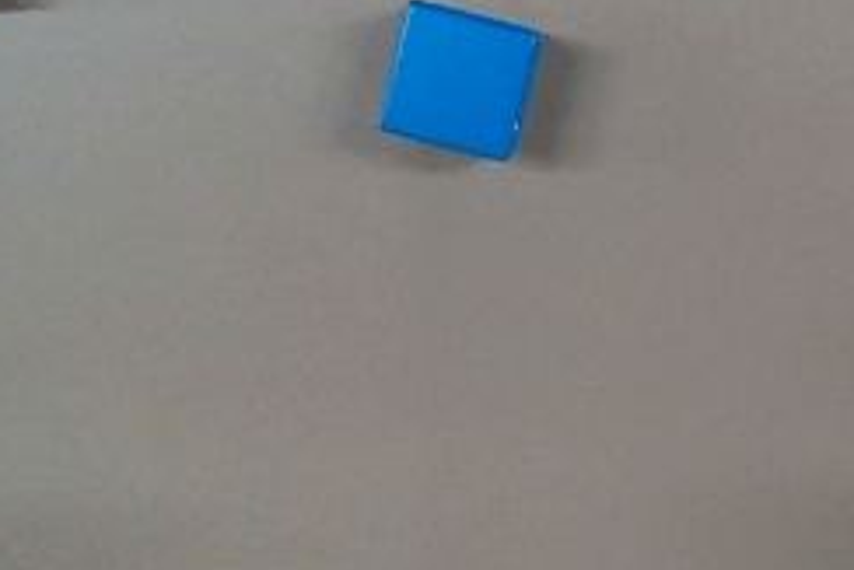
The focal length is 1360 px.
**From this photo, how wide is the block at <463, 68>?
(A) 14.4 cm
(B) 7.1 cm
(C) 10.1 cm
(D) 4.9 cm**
(D)

